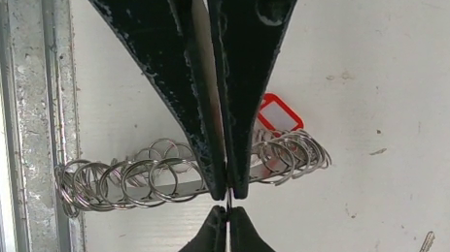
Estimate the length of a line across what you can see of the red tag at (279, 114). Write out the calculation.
Physical span ≈ 2.4 cm
Endpoints: (266, 128), (288, 106)
Span in pixels = √((288 − 266)² + (128 − 106)²) = 31 px
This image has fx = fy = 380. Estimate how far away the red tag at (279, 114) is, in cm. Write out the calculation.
Depth = focal length × physical span / span in pixels = 380 × 2.4 / 31 = 29.4 cm
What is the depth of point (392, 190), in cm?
31.6
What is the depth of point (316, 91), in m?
0.293
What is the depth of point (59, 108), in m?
0.269
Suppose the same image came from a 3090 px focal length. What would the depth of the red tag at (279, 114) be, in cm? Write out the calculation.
Depth = focal length × physical span / span in pixels = 3090 × 2.4 / 31 = 239.2 cm
